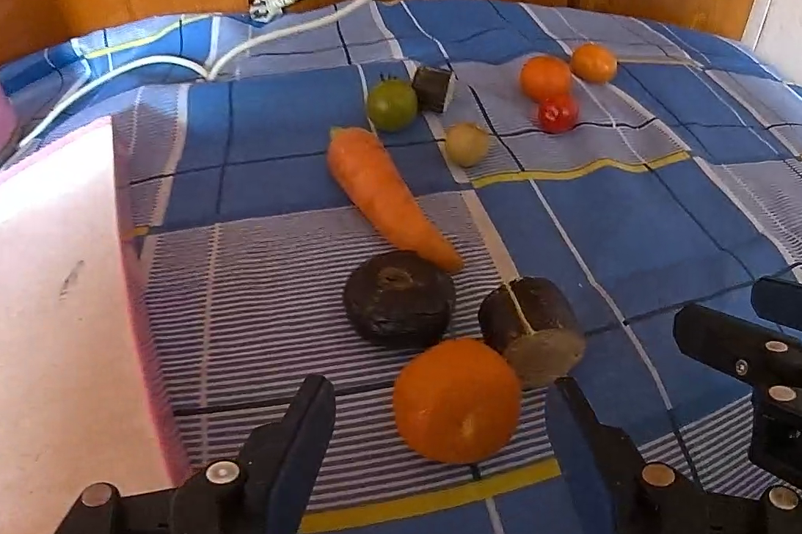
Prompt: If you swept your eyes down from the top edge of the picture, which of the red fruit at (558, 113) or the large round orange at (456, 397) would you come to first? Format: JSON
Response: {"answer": "the red fruit"}

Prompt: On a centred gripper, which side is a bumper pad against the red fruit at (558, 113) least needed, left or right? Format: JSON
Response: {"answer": "left"}

